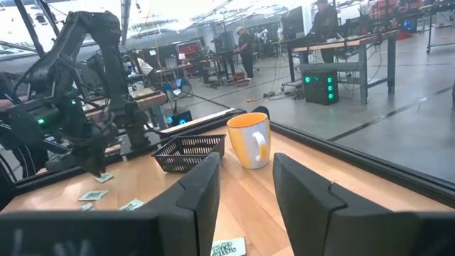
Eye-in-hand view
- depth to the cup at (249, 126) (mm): 445
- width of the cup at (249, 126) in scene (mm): 79
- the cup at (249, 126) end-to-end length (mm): 123
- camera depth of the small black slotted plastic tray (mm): 630
